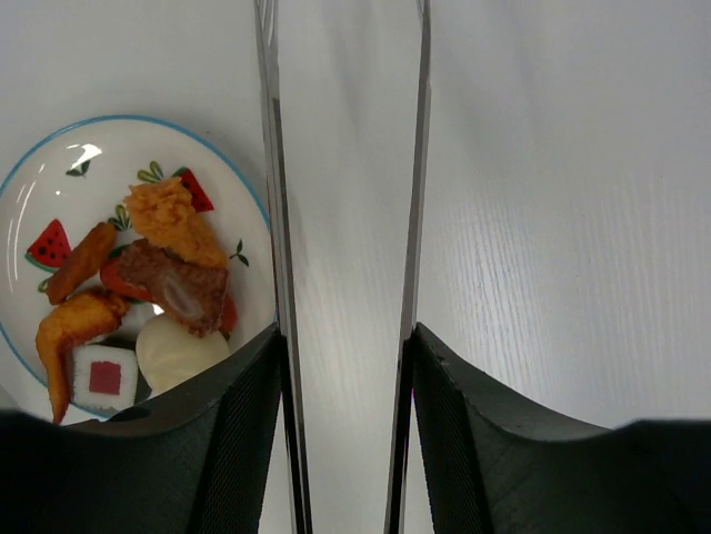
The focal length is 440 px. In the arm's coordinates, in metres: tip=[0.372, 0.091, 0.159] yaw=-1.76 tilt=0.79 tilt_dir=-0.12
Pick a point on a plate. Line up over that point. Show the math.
Plate: at (68, 186)
Going straight down, the gripper lands at: (363, 282)
Offset right in the picture ≈ -0.202 m
Offset up in the picture ≈ 0.064 m
Picture right, in the arm's axes = (cos(yaw), sin(yaw)) = (cos(-1.76), sin(-1.76)) = (-0.188, -0.982)
Picture up, in the arm's axes = (-sin(yaw), cos(yaw)) = (0.982, -0.188)
Move = offset right · picture right + offset up · picture up = -0.202 · (-0.188, -0.982) + 0.064 · (0.982, -0.188) = (0.101, 0.186) m
New position = tip + move = (0.372, 0.091) + (0.101, 0.186) = (0.473, 0.277) m
Distance to move = √(0.101² + 0.186²) = 0.212 m
Lined up before moving (within 0.02 m)? 0.212 ≥ 0.02, so no
